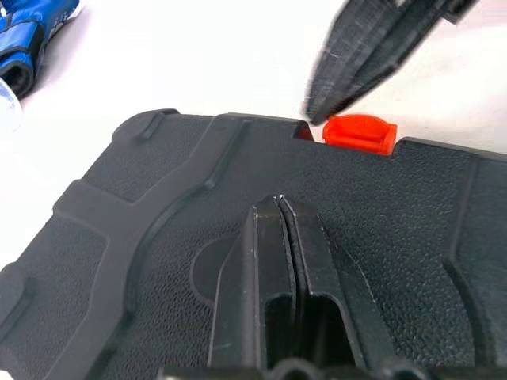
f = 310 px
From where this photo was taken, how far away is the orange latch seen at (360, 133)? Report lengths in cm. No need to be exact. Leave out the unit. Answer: 12
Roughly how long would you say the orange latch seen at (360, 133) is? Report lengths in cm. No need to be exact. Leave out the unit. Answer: 3
